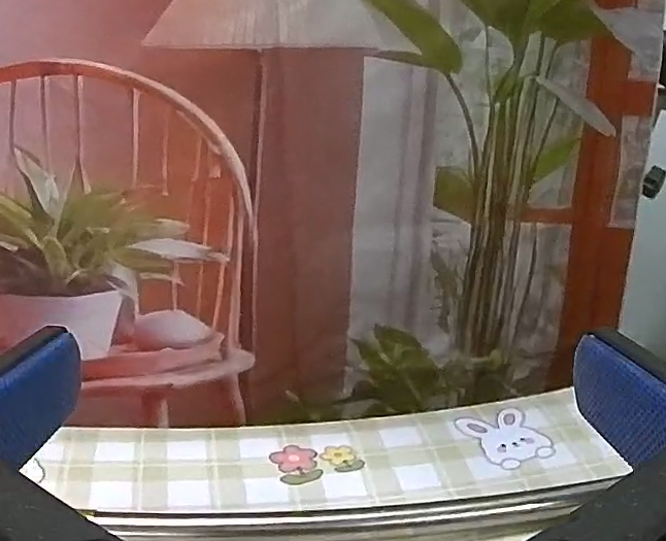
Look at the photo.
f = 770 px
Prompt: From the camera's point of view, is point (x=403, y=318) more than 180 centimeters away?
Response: no

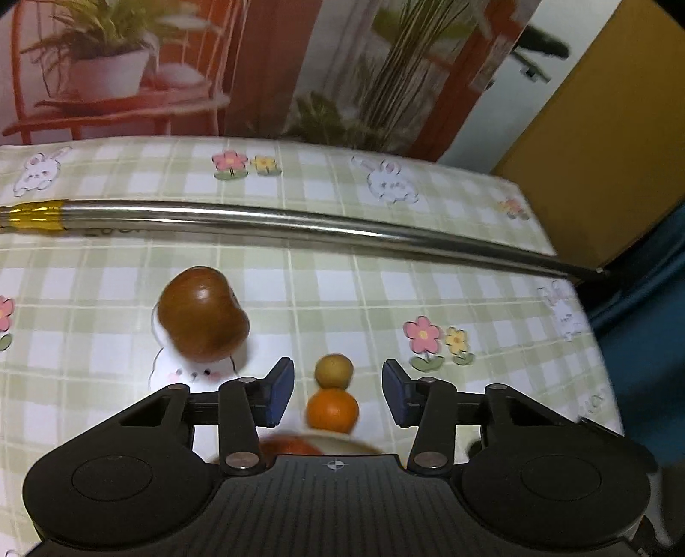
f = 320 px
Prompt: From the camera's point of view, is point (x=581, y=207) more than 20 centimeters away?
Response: yes

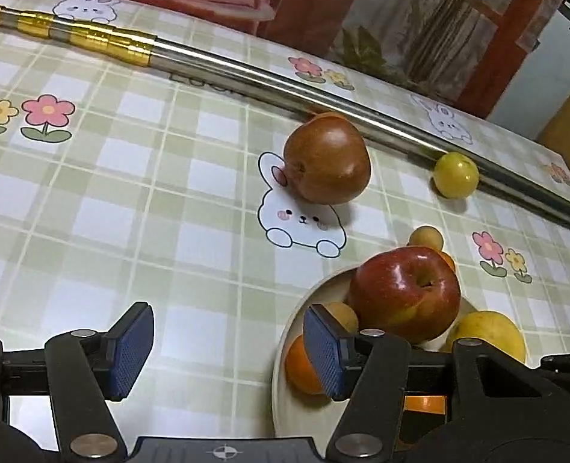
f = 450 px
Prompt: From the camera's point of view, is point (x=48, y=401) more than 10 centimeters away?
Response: yes

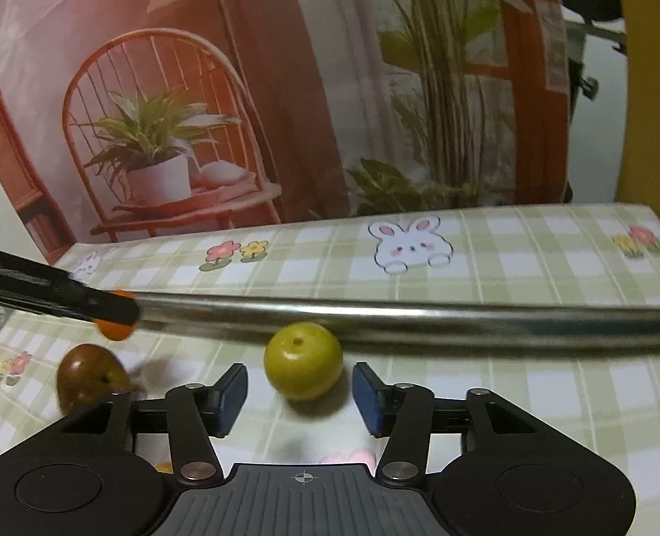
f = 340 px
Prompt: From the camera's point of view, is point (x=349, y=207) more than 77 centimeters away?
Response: no

